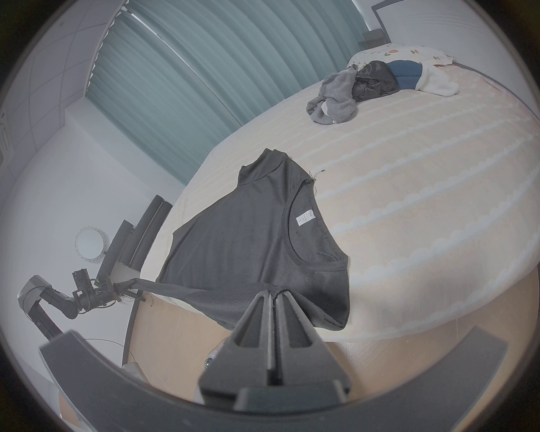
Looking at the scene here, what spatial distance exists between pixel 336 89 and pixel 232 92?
1.424 metres

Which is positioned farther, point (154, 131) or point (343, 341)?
point (154, 131)

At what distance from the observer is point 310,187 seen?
11.08 inches

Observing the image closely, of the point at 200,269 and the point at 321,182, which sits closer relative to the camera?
the point at 321,182

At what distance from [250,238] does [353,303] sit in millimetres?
217

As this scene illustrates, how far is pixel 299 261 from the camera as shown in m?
0.207

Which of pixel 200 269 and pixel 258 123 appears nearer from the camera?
pixel 200 269

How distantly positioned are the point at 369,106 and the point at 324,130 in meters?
0.172

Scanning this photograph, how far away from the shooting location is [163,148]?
183.7 centimetres

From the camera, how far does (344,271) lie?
16.4cm

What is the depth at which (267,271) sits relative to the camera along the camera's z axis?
0.732 feet

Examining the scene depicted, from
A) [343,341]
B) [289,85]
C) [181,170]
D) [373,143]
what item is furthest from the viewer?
[181,170]

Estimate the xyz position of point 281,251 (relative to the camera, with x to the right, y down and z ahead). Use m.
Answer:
(0.020, 0.057, 0.233)

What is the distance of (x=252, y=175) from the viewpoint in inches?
17.66

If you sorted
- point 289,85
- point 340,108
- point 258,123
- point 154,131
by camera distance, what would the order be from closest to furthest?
point 340,108 < point 258,123 < point 289,85 < point 154,131

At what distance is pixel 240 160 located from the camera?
24.72 inches

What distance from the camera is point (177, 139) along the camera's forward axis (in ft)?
5.617

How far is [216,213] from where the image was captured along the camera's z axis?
0.456m

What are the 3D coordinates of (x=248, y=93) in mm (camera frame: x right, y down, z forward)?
(-217, -1276, 1220)

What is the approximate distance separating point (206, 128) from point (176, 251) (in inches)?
67.64

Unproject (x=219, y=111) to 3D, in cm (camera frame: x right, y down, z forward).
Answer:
(-57.7, -120.8, 139.5)

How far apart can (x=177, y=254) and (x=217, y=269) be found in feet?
0.924

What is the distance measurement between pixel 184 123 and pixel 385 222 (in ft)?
7.287
